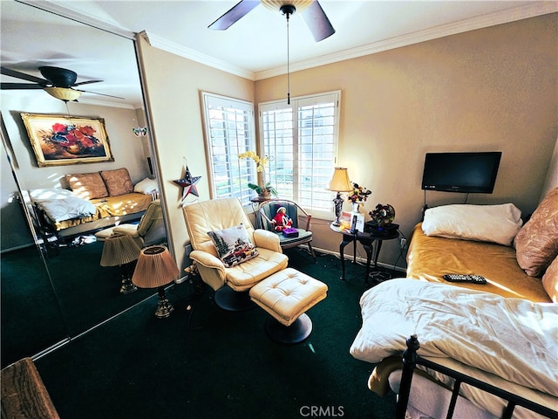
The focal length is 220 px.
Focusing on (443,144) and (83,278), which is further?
(443,144)

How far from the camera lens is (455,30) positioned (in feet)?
6.66

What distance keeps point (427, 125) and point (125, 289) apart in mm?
3495

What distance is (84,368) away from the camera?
1.60 m

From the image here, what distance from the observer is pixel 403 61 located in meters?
2.31

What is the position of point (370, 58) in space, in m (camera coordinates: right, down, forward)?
(1.01, -1.66, 2.46)

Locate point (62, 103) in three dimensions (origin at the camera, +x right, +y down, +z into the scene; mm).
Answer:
(-1605, -785, 1650)

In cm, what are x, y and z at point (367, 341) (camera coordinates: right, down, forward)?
(38, 57, 97)

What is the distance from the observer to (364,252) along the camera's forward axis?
298cm

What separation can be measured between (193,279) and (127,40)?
7.46 ft

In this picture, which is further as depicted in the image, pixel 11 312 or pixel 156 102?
pixel 156 102

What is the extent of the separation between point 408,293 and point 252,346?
4.06 feet

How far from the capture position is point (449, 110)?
86.9 inches

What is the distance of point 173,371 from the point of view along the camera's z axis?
157 cm

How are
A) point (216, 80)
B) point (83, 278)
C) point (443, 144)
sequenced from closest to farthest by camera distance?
point (83, 278) < point (443, 144) < point (216, 80)

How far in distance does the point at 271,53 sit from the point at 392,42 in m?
1.28

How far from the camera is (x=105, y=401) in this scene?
4.57 ft

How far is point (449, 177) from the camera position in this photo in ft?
7.30

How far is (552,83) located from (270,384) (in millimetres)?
3198

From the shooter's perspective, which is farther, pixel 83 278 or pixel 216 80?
pixel 216 80

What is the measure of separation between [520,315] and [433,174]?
1.67 metres

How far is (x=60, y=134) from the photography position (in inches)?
66.4

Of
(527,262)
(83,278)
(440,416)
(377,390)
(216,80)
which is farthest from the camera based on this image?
(216,80)
